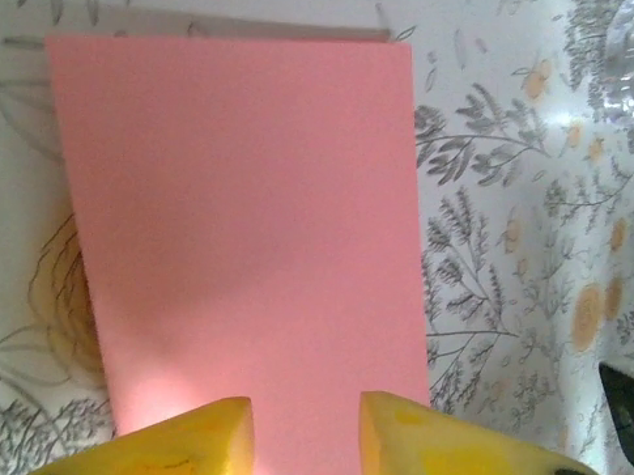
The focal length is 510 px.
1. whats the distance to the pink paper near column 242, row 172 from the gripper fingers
5.4 centimetres
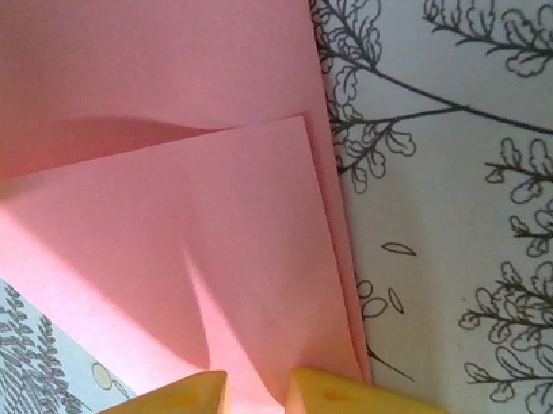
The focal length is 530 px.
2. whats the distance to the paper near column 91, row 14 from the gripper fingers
7.7 centimetres
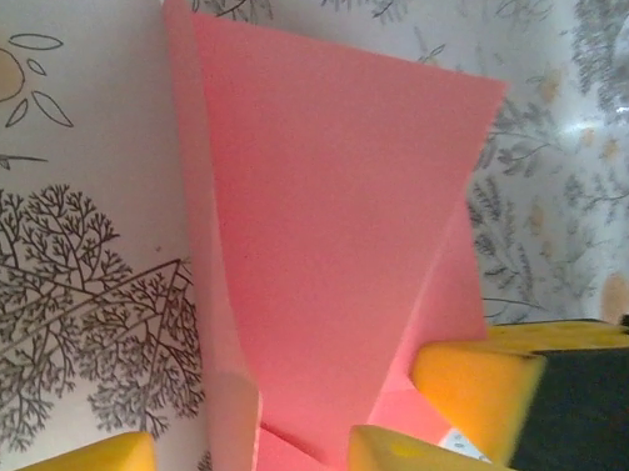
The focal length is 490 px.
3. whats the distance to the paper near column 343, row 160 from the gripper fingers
6.6 centimetres
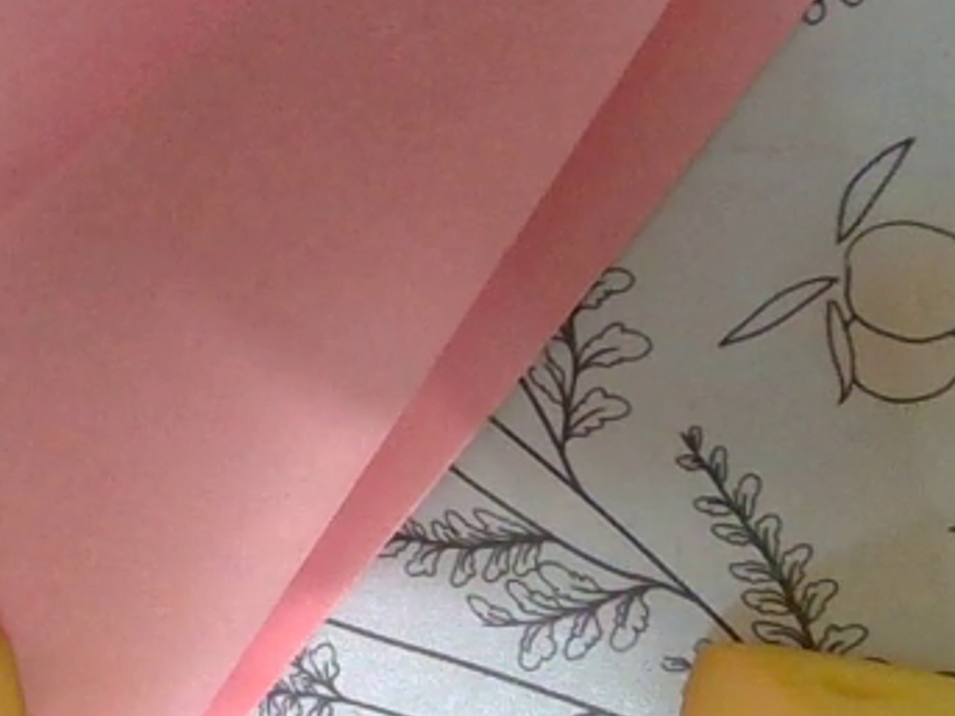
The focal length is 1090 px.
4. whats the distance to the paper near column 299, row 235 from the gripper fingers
3.9 centimetres
